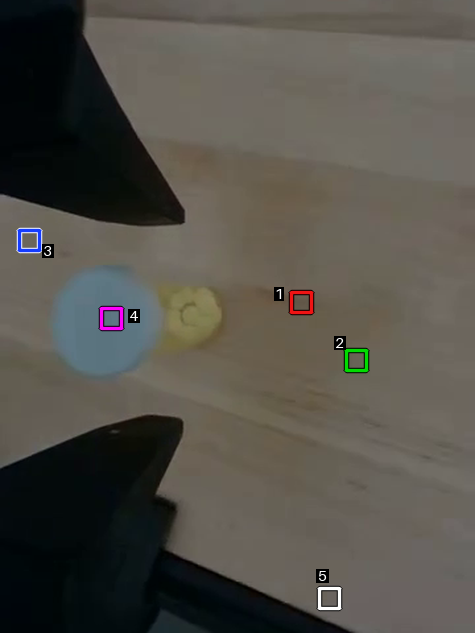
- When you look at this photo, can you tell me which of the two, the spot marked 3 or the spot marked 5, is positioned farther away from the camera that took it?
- For the spot marked 3 versus the spot marked 5, the deeper object is the spot marked 3.
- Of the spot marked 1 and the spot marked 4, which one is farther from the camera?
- Out of the spot marked 4 and the spot marked 1, the one further from the camera is the spot marked 1.
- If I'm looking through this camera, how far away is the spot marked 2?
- The range from the camera to the spot marked 2 is 145 mm.
